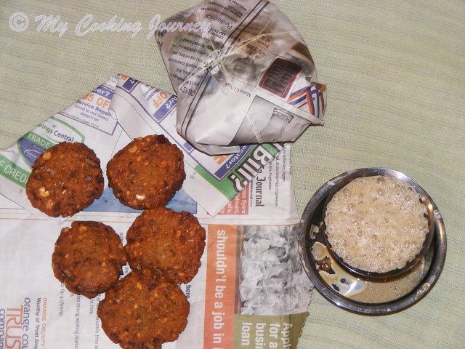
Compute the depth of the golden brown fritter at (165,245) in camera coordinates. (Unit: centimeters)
Approximately 61.3 cm.
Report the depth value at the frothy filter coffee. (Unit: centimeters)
60.9 cm or so.
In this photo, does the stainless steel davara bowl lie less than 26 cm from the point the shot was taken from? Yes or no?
no
